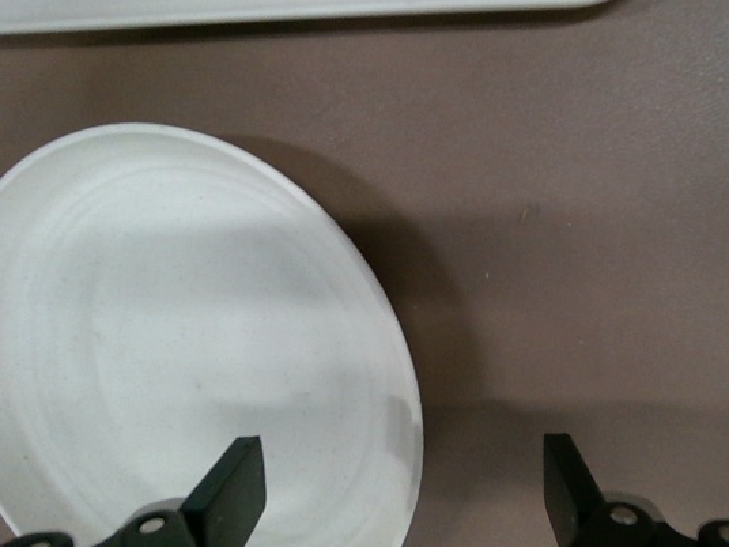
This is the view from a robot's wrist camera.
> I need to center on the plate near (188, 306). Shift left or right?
Left
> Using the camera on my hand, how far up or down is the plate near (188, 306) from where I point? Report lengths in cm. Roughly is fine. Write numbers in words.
Four centimetres up
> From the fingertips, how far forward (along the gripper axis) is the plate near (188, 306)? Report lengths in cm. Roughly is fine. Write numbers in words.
Five centimetres
